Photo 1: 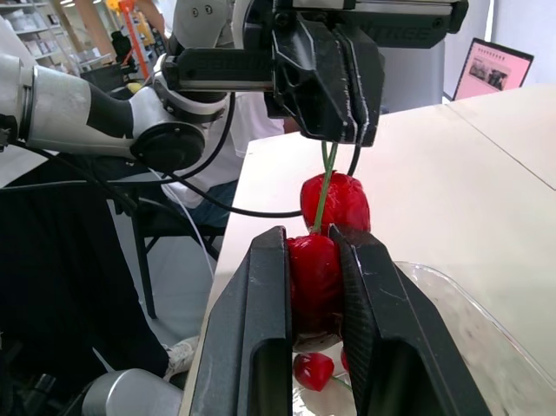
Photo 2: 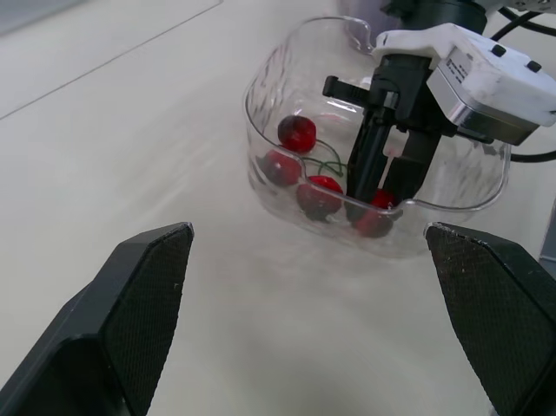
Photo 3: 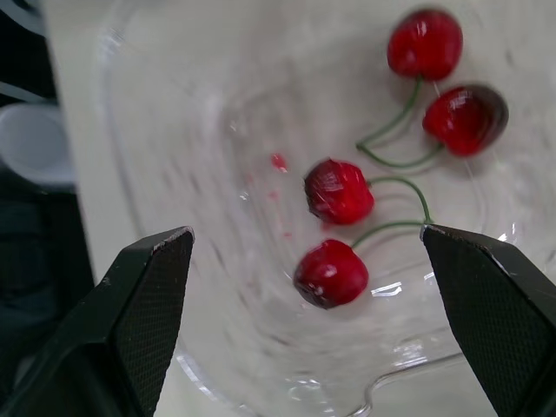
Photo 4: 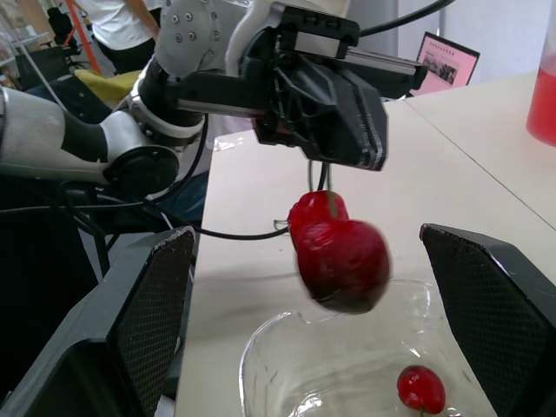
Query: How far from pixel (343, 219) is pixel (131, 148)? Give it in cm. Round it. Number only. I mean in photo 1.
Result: 25
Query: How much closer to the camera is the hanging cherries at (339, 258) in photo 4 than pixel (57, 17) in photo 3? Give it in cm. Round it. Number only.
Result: 11
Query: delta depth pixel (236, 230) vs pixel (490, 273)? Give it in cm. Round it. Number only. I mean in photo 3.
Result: 11
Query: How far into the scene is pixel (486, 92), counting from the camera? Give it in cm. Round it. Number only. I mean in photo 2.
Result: 12
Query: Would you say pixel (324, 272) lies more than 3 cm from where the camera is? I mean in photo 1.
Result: yes
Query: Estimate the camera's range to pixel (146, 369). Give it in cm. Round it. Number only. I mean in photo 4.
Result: 7
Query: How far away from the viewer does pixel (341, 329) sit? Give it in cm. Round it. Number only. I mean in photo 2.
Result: 20
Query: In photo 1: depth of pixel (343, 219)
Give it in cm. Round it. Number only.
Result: 10
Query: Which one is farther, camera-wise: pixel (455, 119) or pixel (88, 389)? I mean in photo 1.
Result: pixel (455, 119)
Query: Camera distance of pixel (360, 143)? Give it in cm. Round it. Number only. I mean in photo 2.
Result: 22
